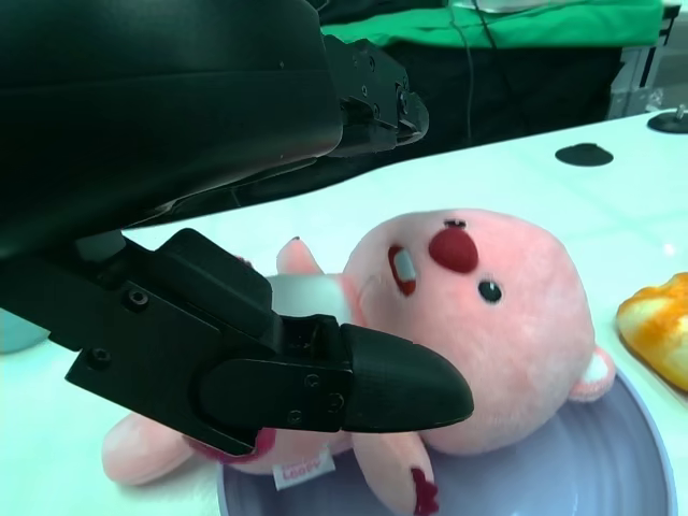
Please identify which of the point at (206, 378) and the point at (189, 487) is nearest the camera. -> The point at (206, 378)
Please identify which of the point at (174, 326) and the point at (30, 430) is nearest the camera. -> The point at (174, 326)
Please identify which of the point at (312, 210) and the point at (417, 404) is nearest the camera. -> The point at (417, 404)
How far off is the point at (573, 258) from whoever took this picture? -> Around 33.9 centimetres
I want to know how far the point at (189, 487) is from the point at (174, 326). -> Around 18.2 centimetres
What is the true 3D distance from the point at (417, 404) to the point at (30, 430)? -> Around 27.6 centimetres
